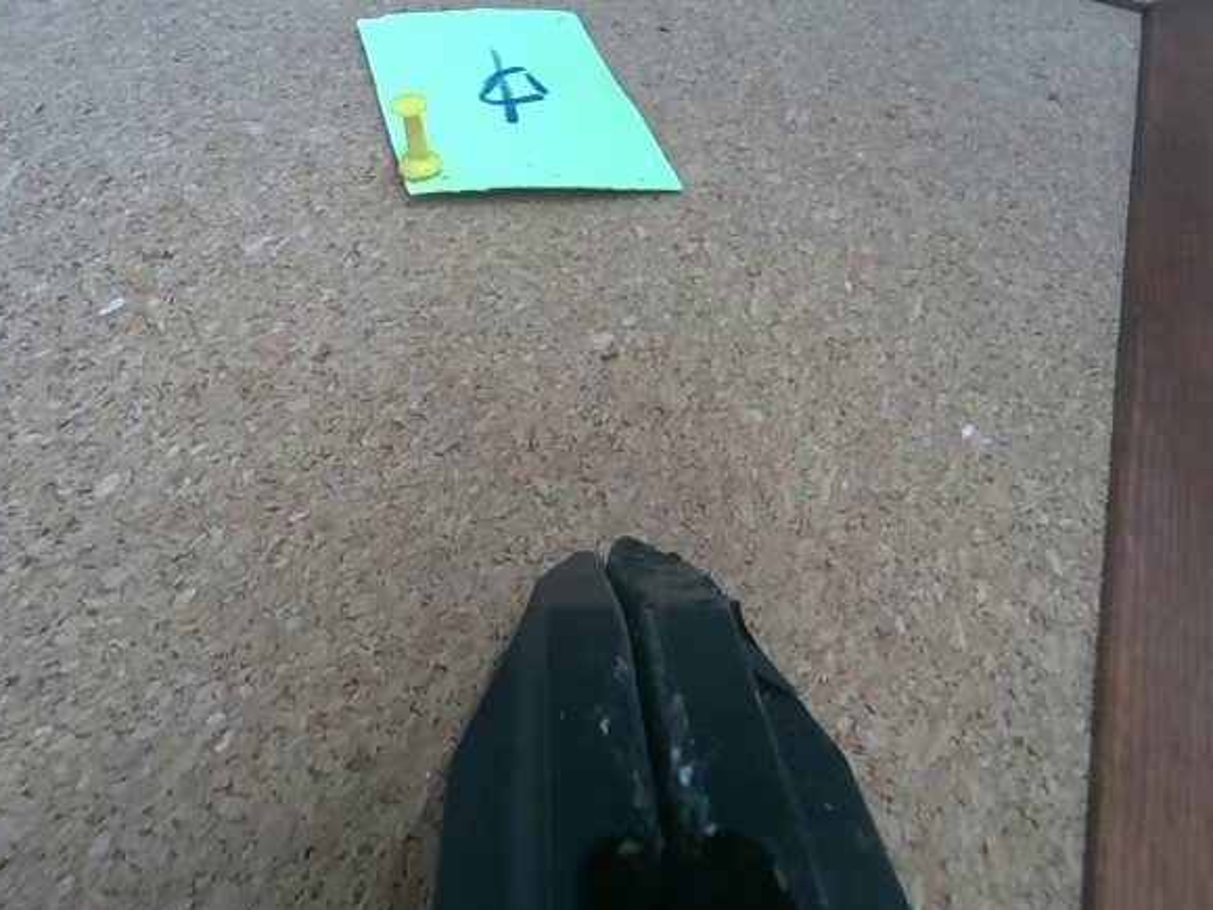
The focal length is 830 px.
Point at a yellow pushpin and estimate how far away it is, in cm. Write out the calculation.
Pixel: (417, 141)
Endpoints: (411, 96), (422, 181)
Apparent size = √((422 - 411)² + (181 - 96)²) = 86 px
Physical size ≈ 1.4 cm
Depth = focal length · physical size / apparent size = 830 · 1.4 / 86 = 13.5 cm
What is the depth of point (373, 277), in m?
0.136
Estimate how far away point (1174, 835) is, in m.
0.090
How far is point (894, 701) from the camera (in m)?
0.099
